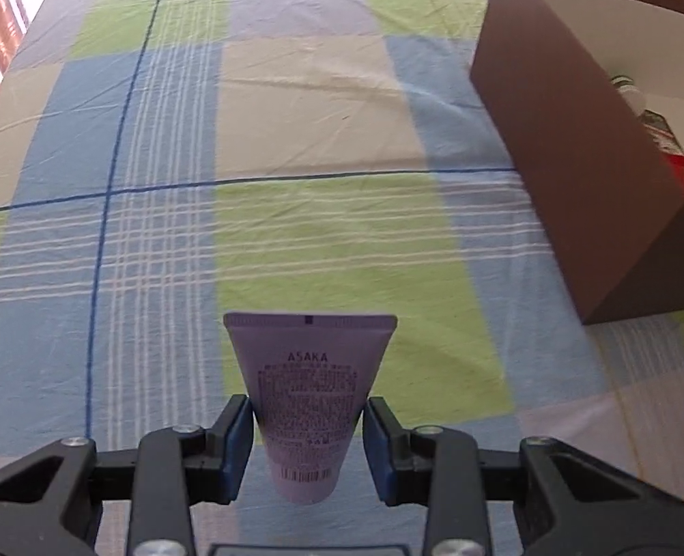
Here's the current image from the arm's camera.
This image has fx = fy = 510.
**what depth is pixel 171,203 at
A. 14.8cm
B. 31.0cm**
B.

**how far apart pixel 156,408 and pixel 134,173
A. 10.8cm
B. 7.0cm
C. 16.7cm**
C.

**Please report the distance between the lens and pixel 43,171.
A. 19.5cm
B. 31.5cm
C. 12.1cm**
B.

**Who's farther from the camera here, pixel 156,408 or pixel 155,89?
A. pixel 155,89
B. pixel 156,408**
A.

